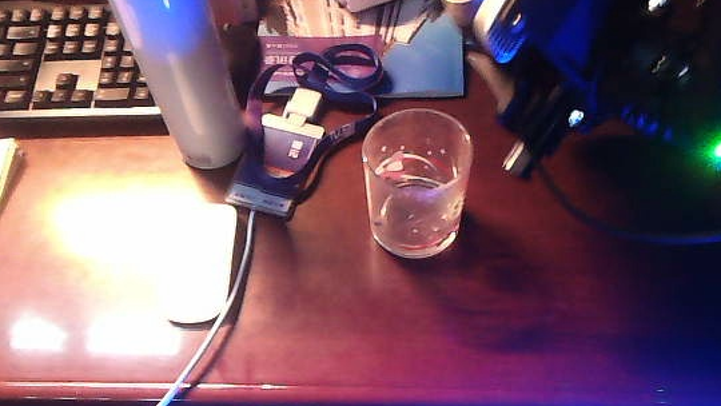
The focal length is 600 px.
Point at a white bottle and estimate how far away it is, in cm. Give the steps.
Location: (174, 67)
Edge pixels: (139, 68), (220, 41)
Size in the image = √((220 - 139)² + (68 - 41)²) = 85 px
Actual size ≈ 6.5 cm
Distance = focal length × actual size / size in the image = 600 × 6.5 / 85 = 45.9 cm
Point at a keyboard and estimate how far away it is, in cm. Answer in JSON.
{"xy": [20, 60], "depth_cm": 60.0}
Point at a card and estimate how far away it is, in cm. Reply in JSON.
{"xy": [287, 140], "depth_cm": 55.7}
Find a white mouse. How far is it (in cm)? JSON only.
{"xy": [196, 261], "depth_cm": 49.7}
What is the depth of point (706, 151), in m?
0.338
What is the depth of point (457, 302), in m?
0.472
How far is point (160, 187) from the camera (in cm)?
54.8
